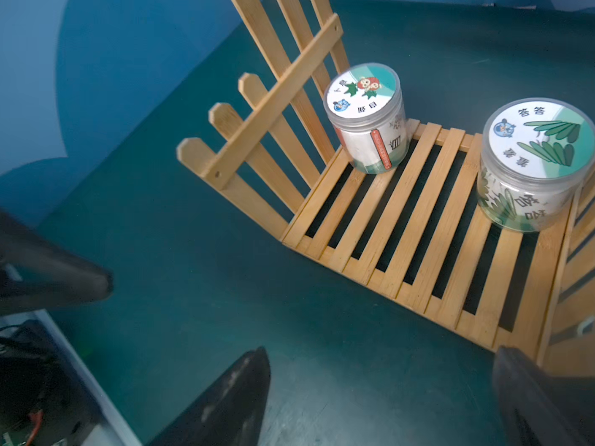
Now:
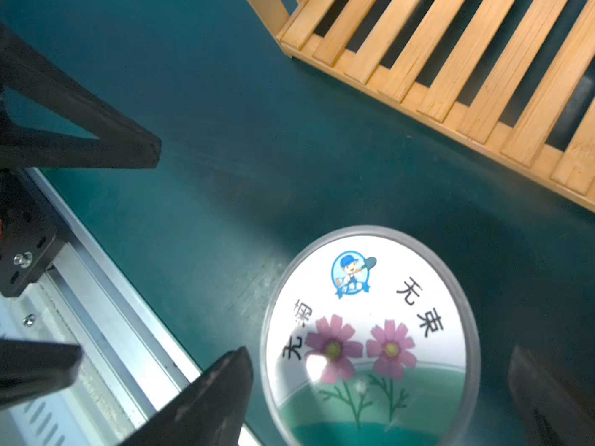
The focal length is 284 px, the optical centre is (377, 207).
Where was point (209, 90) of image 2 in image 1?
[227, 276]
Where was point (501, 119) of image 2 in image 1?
[433, 293]
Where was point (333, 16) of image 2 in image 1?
[318, 223]
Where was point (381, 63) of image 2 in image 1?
[352, 256]
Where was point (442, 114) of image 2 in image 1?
[394, 292]
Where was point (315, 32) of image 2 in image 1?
[306, 234]
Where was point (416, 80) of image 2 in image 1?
[376, 267]
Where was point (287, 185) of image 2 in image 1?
[288, 352]
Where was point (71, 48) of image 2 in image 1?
[116, 247]
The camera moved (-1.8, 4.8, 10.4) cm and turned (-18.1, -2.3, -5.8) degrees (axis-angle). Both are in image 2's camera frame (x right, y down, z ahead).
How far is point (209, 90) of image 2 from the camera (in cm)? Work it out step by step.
Match in image 1: (227, 276)
Lens distortion: small, but non-square pixels can throw off triangulation
Estimated depth ~ 26.5 cm
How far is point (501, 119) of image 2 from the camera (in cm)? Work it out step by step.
Match in image 1: (433, 293)
Lens distortion: small, but non-square pixels can throw off triangulation
Estimated depth ~ 19.6 cm
